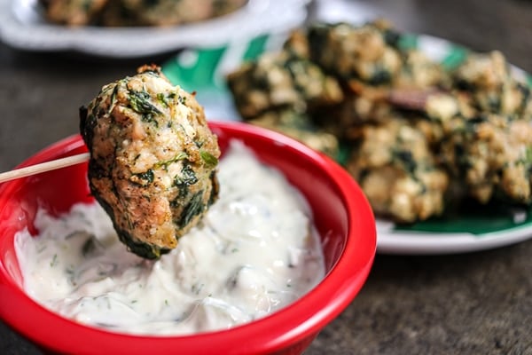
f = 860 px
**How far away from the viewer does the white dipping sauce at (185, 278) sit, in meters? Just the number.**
0.203

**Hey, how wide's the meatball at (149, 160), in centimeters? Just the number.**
2.9

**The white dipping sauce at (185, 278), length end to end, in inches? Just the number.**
2.8

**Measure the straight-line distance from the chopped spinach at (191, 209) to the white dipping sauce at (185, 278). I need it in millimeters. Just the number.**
17

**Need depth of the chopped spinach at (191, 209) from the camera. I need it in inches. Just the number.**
7.9

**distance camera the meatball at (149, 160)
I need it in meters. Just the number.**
0.187

